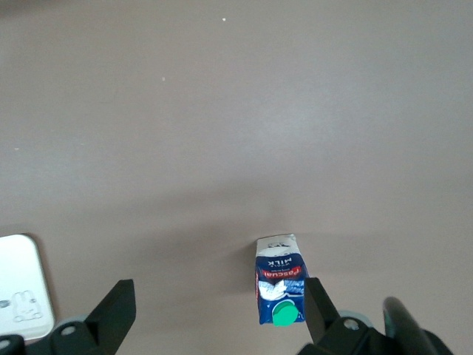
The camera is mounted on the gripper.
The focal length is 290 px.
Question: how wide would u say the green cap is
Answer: About 1.3in

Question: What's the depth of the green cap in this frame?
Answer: About 15.0in

